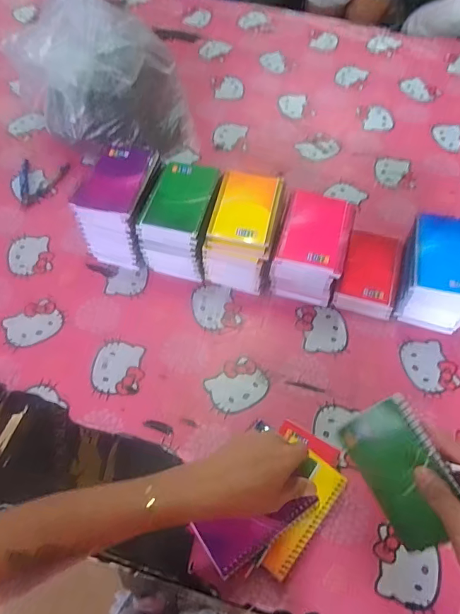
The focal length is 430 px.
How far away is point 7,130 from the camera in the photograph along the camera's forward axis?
0.882 meters

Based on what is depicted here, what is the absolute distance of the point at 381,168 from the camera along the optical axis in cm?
81.7

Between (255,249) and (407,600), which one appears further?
(255,249)

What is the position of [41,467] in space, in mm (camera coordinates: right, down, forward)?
(-238, 203, 546)

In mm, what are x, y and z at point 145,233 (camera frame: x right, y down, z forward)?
(-120, -105, 621)

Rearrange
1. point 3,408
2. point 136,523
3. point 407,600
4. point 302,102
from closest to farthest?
1. point 136,523
2. point 407,600
3. point 3,408
4. point 302,102

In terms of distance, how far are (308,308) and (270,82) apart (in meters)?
0.597

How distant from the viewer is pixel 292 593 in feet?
1.547

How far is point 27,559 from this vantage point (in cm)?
33.2

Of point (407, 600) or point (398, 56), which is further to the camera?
point (398, 56)

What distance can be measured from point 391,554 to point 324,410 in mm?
179

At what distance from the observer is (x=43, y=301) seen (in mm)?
671

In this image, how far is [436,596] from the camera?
47.1 cm

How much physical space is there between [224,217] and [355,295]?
0.739 feet

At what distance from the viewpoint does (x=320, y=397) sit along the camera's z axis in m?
0.584

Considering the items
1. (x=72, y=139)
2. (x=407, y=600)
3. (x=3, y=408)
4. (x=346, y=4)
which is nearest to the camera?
(x=407, y=600)

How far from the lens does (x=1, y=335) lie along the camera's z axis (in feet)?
2.102

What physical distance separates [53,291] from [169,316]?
0.633 ft

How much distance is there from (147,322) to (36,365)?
0.166 metres

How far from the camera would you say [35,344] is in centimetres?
63.6

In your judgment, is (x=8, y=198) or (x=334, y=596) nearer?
(x=334, y=596)

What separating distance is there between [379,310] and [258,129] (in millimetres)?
472

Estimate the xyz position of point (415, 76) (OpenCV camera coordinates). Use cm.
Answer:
(42.4, -52.6, 98.2)
